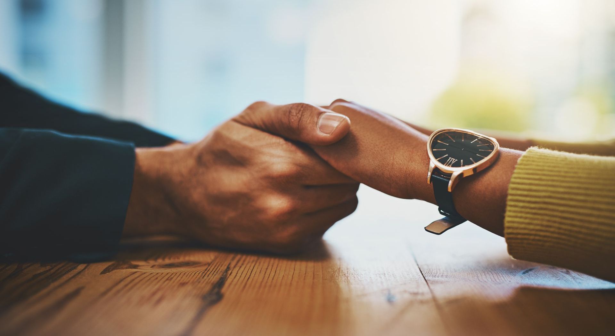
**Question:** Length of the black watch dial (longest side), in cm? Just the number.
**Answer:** 3.6

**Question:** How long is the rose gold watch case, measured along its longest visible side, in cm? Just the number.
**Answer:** 3.9

